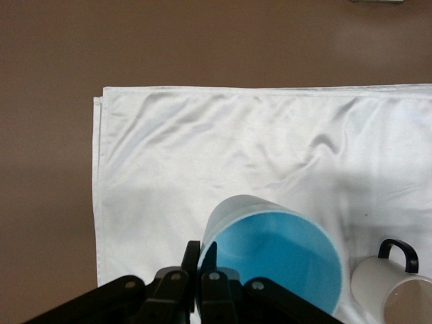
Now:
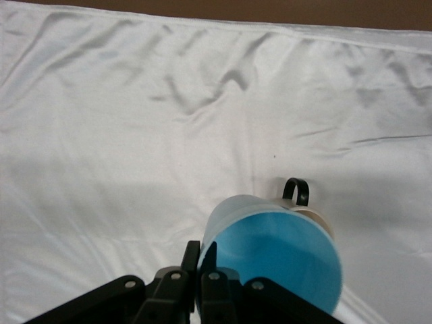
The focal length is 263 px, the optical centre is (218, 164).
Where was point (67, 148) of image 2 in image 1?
[166, 217]
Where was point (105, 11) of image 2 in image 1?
[199, 87]
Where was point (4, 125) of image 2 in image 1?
[108, 199]
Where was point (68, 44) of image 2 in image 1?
[165, 121]
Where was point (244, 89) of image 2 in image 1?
[335, 152]
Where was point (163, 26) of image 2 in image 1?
[253, 97]
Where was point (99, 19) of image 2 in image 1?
[193, 95]
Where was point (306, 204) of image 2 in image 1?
[416, 272]
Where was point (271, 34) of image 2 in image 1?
[359, 98]
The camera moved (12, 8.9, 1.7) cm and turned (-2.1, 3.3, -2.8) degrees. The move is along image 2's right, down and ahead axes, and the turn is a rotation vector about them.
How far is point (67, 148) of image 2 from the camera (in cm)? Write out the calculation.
Match in image 1: (166, 217)
Lens distortion: small
With the camera's turn undone = (166, 217) rotated by (2.1, -3.3, 2.8) degrees = (148, 205)
Shift in x = 148 - 67 = 81 px
Pixels from centre = 148 - 218 = -70 px
Depth = (focal length * move right - pixels from centre * move ahead) / shift = (263 * 12 - (-70) * 1.7) / 81 = (3156 - (-119)) / 81 = 3275 / 81 = 40.4 cm
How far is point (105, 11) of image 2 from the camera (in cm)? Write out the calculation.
Match in image 1: (199, 87)
Lens distortion: small
With the camera's turn undone = (199, 87) rotated by (2.1, -3.3, 2.8) degrees = (187, 75)
Shift in x = 187 - 105 = 82 px
Pixels from centre = 187 - 218 = -31 px
Depth = (focal length * move right - pixels from centre * move ahead) / shift = (263 * 12 - (-31) * 1.7) / 82 = (3156 - (-52.7)) / 82 = 3208.7 / 82 = 39.1 cm
